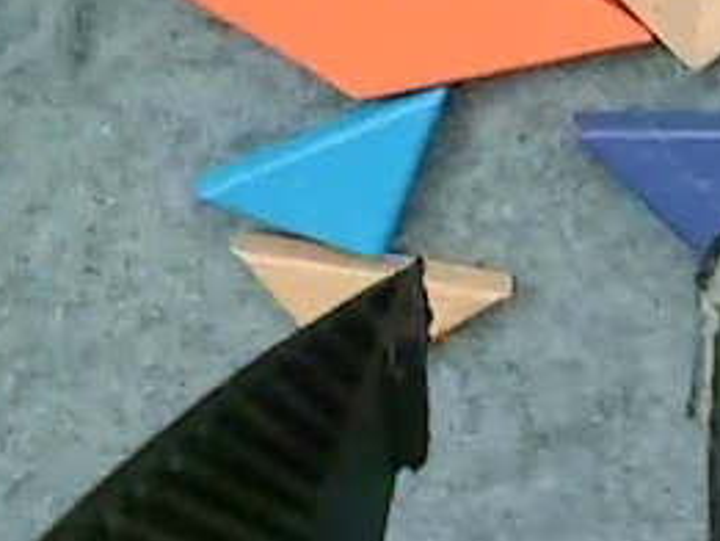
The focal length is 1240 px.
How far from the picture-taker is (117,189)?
0.224m

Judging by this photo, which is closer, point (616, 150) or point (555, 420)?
point (616, 150)

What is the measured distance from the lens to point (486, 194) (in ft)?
0.709

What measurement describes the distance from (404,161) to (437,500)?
79mm

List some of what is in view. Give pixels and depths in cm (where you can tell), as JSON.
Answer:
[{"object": "tan triangle", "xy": [337, 282]}, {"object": "small blue triangle", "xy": [337, 172], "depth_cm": 20.7}]

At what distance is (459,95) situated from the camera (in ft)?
0.680

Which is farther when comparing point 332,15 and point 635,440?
point 635,440

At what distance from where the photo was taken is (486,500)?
25.0 centimetres

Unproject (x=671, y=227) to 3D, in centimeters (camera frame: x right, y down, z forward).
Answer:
(5.2, -0.7, 20.6)

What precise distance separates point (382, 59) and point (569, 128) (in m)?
0.036

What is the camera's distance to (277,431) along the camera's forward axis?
0.107m

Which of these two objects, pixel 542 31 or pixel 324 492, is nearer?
pixel 324 492

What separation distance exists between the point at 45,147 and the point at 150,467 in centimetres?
13.2

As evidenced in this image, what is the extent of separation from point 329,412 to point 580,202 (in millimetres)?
115

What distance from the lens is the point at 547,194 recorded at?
21.5cm

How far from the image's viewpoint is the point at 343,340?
119mm

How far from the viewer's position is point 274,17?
19.4 cm

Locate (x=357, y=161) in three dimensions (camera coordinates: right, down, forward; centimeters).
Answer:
(-0.1, -1.8, 20.5)
